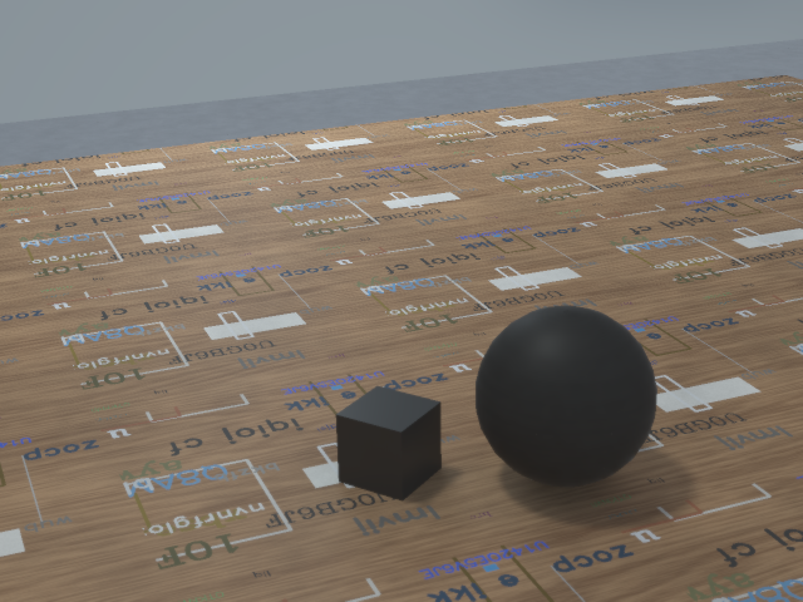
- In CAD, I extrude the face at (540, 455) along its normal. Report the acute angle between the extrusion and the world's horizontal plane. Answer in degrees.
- approx. 14 degrees
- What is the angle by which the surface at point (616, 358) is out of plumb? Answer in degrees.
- approx. 42 degrees
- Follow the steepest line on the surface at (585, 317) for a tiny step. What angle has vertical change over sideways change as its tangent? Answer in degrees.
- approx. 11 degrees
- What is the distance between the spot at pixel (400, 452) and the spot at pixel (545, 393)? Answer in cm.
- approx. 6 cm
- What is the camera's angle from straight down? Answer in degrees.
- approx. 68 degrees
